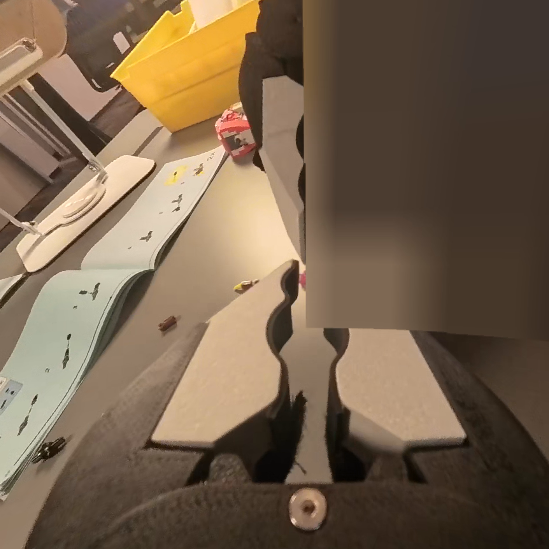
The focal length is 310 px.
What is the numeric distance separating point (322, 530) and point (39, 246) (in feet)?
1.89

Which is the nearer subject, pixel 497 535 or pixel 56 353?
pixel 497 535

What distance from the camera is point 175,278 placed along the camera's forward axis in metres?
0.29

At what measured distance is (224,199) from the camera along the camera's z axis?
0.34 m

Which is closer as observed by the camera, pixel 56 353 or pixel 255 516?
pixel 255 516

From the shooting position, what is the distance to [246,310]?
102mm

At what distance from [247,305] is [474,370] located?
0.361 ft

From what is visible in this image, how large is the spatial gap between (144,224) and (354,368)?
1.178 feet

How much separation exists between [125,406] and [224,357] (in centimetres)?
2.4

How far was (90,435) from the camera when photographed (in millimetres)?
68

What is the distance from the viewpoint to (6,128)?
3.60 metres

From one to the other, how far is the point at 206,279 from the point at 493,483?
0.797 feet

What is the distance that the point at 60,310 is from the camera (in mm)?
321

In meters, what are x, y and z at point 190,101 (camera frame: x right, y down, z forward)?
(-0.119, -0.253, 0.504)

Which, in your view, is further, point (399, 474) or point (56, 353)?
point (56, 353)

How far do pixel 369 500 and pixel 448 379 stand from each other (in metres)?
0.04

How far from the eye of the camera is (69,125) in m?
2.69

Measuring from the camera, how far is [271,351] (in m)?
0.09

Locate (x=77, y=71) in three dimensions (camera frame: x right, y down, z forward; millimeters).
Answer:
(-2198, -2285, 4065)

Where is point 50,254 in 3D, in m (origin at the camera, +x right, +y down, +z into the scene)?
(-0.290, -0.022, 0.456)

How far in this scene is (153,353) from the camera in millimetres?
245
